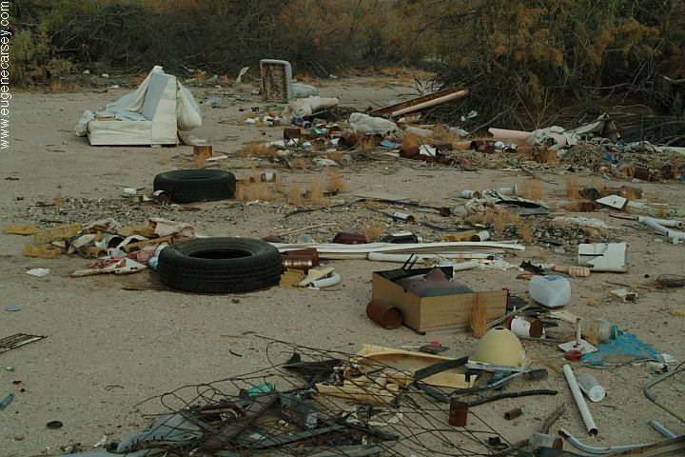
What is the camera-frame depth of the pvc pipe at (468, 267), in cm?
710.7
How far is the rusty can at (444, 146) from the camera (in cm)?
1365.6
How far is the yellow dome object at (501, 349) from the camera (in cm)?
491.4
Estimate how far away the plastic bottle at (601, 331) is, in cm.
539.8
